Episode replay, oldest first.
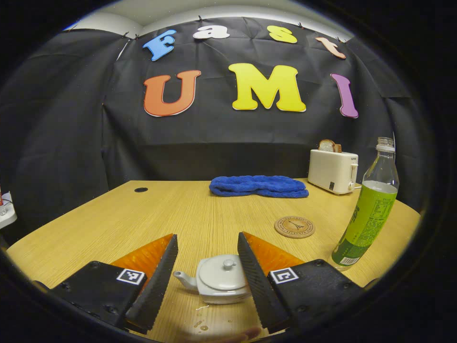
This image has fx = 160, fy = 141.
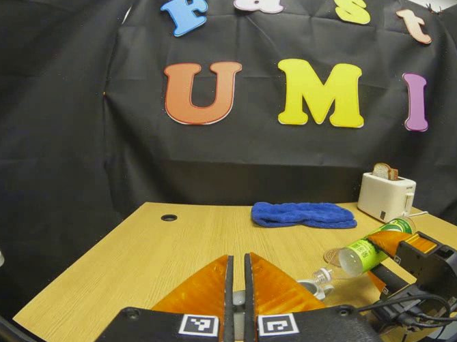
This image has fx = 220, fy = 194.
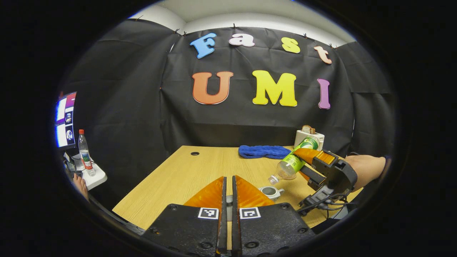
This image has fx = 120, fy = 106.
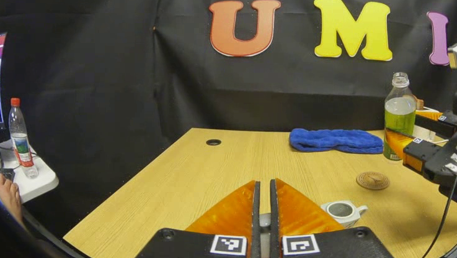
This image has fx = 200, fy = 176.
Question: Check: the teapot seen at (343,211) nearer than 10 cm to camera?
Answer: no

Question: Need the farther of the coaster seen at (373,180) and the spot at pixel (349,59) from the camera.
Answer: spot at pixel (349,59)

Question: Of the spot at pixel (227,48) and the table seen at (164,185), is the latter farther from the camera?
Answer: no

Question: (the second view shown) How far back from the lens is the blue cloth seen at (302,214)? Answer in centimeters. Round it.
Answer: 64

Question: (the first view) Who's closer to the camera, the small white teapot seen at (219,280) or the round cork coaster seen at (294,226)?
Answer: small white teapot

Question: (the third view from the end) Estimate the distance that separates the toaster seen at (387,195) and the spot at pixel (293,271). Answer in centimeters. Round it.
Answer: 44

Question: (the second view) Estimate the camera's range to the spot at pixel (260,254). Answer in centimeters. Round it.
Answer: 48

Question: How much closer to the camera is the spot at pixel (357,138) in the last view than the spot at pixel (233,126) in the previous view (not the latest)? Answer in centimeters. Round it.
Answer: 21

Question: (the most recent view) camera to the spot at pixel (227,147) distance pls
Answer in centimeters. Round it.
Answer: 67

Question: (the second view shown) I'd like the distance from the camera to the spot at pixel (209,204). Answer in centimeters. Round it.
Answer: 84

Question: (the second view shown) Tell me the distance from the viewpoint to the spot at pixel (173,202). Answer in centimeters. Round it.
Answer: 86

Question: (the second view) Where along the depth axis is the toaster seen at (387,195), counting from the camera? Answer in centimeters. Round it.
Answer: 57

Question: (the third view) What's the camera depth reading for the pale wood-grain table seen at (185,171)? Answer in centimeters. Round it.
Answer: 45

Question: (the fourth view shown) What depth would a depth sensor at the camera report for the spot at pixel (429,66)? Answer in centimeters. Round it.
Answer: 49

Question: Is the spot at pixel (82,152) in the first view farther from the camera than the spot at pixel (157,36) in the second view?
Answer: no

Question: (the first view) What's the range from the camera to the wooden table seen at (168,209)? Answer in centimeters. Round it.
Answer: 37

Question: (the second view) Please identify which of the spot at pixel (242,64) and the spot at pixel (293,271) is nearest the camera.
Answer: spot at pixel (293,271)

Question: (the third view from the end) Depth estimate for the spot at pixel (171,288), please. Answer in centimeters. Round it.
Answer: 34

